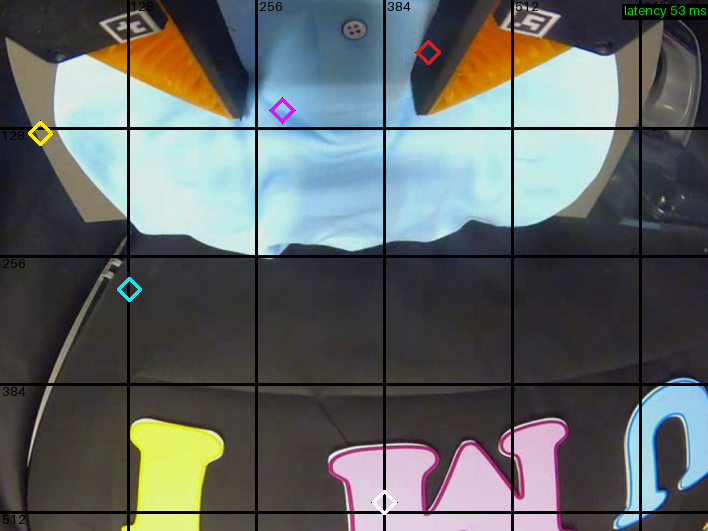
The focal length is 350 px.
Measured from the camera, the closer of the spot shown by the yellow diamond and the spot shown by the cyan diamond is the spot shown by the yellow diamond.
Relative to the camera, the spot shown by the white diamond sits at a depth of 354 mm.
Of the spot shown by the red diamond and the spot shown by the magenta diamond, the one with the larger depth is the spot shown by the magenta diamond.
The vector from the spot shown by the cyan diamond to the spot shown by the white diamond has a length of 602 mm.
